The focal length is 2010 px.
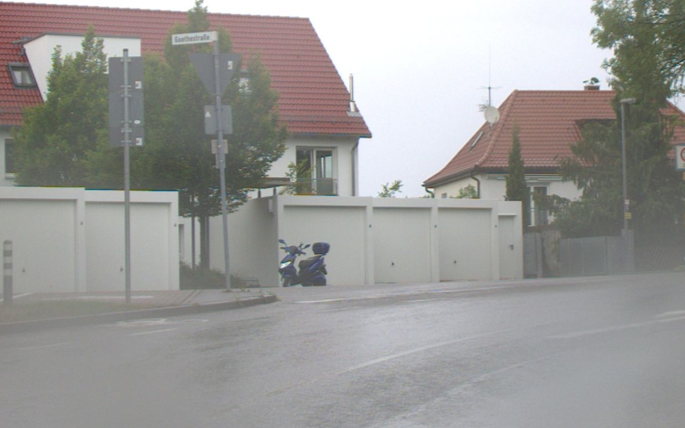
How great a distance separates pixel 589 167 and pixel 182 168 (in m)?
26.5

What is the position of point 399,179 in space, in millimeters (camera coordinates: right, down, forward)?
(1830, -1084, 64161)

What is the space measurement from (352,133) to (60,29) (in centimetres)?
1096

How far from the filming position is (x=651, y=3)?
4559cm

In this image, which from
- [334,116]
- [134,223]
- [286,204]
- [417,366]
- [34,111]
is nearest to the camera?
[417,366]

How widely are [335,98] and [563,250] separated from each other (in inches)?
408

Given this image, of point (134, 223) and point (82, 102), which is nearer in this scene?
point (134, 223)

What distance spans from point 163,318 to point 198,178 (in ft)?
96.5

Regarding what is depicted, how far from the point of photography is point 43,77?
222ft

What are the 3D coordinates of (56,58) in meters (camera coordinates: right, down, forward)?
(-9.72, -5.24, 67.95)

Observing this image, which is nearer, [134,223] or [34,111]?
[134,223]

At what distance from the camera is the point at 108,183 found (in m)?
50.0

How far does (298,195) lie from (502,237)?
917cm

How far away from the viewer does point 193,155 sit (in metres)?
52.0

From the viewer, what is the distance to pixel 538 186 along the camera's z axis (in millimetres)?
75446

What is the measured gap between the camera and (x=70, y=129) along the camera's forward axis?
199ft

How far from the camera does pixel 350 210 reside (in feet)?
189

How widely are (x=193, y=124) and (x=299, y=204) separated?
19.8 ft

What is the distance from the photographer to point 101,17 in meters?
71.9

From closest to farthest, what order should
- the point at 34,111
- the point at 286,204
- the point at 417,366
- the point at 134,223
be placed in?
the point at 417,366 → the point at 134,223 → the point at 286,204 → the point at 34,111

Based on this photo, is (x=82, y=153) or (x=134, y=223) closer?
(x=134, y=223)

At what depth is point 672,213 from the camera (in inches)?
2807

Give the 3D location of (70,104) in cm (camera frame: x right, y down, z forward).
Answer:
(-830, -332, 6096)
